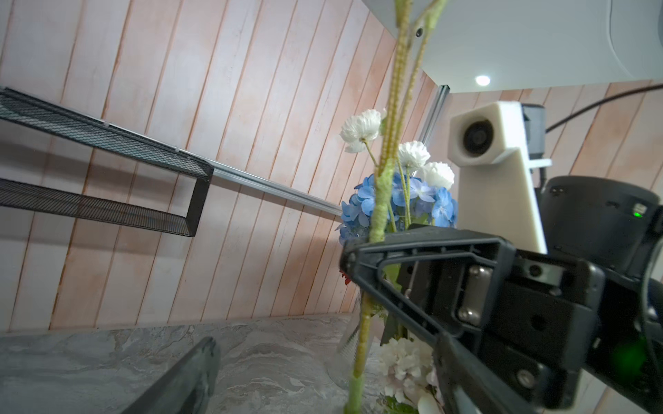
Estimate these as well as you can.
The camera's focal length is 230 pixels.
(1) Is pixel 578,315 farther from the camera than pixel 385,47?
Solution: No.
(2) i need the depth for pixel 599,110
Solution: 617 mm.
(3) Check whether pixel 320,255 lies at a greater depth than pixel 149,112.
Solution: Yes.
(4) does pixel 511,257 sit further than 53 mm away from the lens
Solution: Yes.
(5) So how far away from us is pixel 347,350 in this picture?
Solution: 593 mm.
